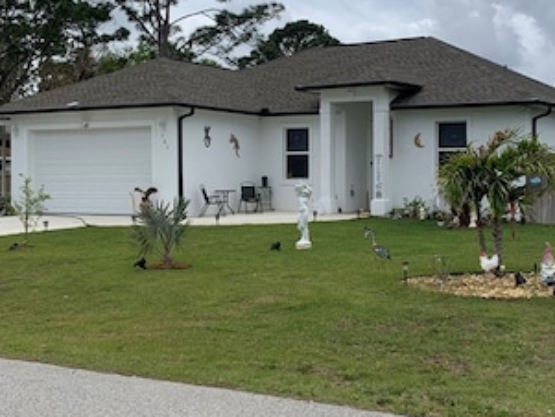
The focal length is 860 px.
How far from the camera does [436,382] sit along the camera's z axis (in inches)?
258

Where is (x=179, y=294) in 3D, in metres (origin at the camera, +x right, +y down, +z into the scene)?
(-1.20, 1.06, 10.89)

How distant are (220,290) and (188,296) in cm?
44

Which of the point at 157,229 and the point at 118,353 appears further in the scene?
the point at 157,229

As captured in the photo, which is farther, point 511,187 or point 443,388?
point 511,187

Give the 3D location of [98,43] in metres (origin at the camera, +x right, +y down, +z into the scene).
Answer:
(-9.68, -9.01, 47.68)

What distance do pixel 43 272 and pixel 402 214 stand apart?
11.0 m

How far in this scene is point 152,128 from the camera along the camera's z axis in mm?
23045

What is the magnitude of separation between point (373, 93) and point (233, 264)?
1024cm

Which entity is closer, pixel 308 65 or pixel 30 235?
pixel 30 235

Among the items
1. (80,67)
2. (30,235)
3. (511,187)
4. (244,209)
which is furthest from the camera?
(80,67)

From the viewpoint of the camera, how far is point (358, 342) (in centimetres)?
799

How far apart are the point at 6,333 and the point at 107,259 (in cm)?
502

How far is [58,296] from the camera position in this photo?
37.4 feet

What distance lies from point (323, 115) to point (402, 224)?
179 inches

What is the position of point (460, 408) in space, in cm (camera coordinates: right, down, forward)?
(124, 135, 582)

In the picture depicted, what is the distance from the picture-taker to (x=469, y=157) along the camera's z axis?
10807mm

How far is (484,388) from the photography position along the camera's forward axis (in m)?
6.33

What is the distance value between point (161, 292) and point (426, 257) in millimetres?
4571

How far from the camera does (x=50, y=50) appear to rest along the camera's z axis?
4737 centimetres

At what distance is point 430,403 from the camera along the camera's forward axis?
600 centimetres

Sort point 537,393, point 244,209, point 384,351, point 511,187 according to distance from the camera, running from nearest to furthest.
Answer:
point 537,393, point 384,351, point 511,187, point 244,209

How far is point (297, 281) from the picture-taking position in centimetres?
1130
